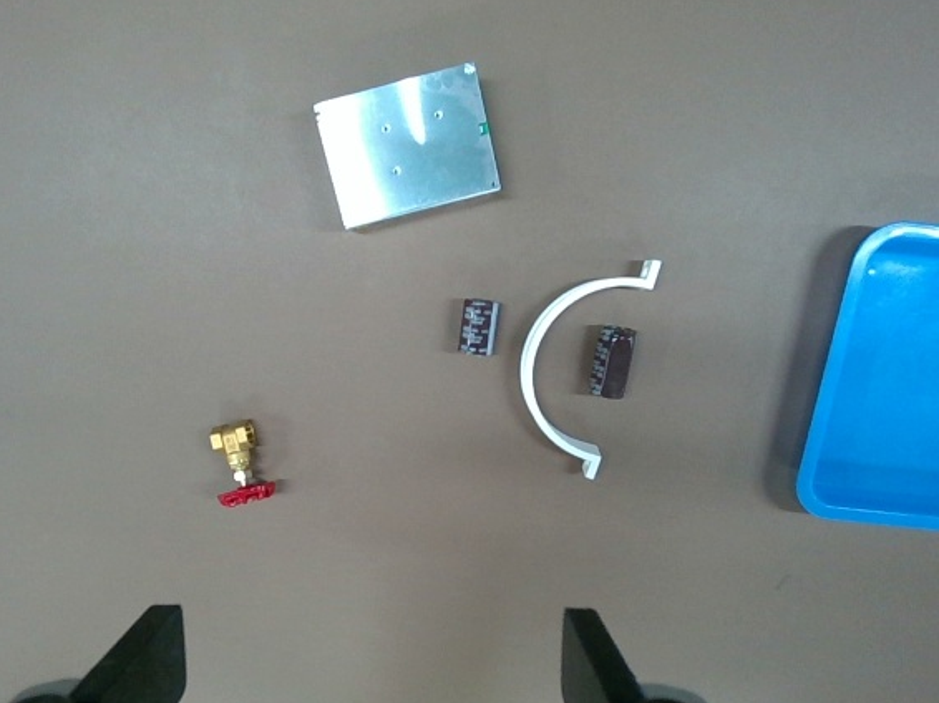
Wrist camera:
**How far does the TCP still need to travel forward to reach the level of the white bracket?
(1) 1.239m
(2) 0.410m
(3) 0.592m
(4) 0.857m**
(2) 0.410m

**Which side of the fingers is the white bracket on, and how far over?
(1) 0.164m to the left
(2) 0.164m to the right**
(2) 0.164m to the right

